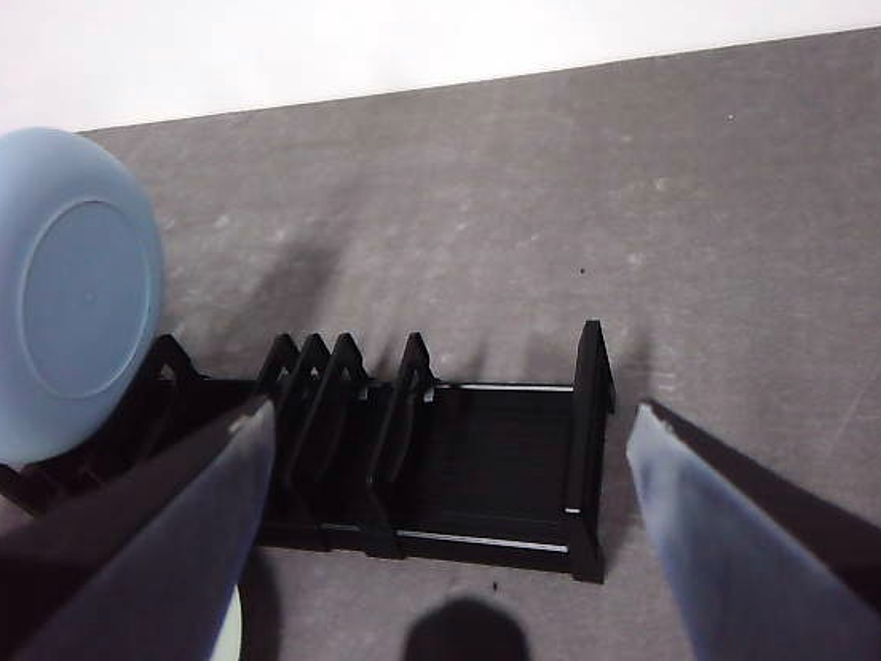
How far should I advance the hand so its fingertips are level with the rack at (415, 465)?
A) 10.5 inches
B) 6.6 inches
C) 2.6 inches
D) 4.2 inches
A) 10.5 inches
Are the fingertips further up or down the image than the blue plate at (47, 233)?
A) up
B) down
B) down
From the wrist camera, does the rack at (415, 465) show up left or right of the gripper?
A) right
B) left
B) left
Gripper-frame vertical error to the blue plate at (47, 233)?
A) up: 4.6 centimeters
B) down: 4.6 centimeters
B) down: 4.6 centimeters
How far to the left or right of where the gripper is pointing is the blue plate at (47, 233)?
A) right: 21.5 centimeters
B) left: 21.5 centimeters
B) left: 21.5 centimeters
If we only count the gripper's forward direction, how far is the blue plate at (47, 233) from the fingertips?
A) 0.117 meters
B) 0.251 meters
B) 0.251 meters
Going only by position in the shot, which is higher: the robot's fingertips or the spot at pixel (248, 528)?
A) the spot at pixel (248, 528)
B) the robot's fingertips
B) the robot's fingertips
